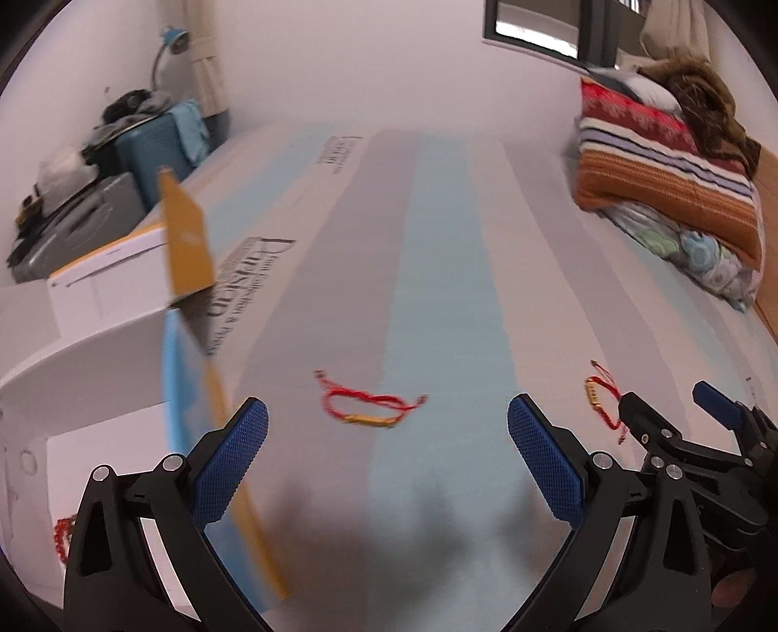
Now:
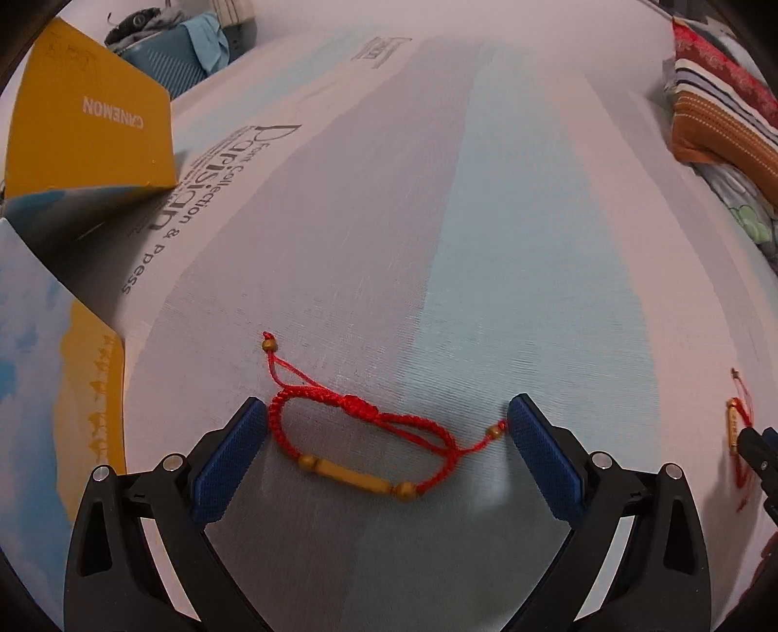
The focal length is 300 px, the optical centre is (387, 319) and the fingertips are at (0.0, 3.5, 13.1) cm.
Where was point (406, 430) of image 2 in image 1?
[383, 402]
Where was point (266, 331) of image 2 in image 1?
[315, 369]
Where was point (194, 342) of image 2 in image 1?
[275, 378]
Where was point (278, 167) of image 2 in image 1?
[292, 276]
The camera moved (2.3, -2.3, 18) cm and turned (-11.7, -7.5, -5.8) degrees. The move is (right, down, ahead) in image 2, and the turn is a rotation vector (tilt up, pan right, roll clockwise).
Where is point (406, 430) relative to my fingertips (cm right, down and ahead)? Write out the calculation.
Match in image 1: (383, 402)
Lens distortion: small
With the camera's turn undone = (383, 402) rotated by (11.7, 7.5, 5.8) degrees = (417, 340)
Shift in y = 340 - 430 = -90 px
Pixels from centre = 340 - 319 = 21 px
Depth = (focal length * move down - pixels from centre * move ahead) / shift = (300 * (-2.3) - 21 * 18) / (-90) = (-690 - 378) / (-90) = -1068 / (-90) = 11.9 cm
Right of the camera ~ 0.8 cm
Down from the camera ~ 4.6 cm
Offset = (right, down, depth) - fingertips = (0.8, 4.6, 11.9) - (0.0, 3.5, 13.1) = (0.8, 1.1, -1.2) cm
Is that point where the fingertips would close? yes
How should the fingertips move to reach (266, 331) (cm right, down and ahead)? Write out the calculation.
Match in image 1: (315, 369)
Lens distortion: small
With the camera's turn undone = (315, 369) rotated by (11.7, 7.5, 5.8) degrees = (355, 302)
Shift in x = 355 - 266 = 89 px
Pixels from centre = 355 - 387 = -32 px
Depth = (focal length * move right - pixels from centre * move ahead) / shift = (300 * 2.3 - (-32) * 18) / 89 = (690 - (-576)) / 89 = 1266 / 89 = 14.2 cm
Right of the camera ~ -6.1 cm
Down from the camera ~ 0.6 cm
Offset = (right, down, depth) - fingertips = (-6.1, 0.6, 14.2) - (0.0, 3.5, 13.1) = (-6.1, -2.9, 1.1) cm
Is that point where the fingertips would close? no
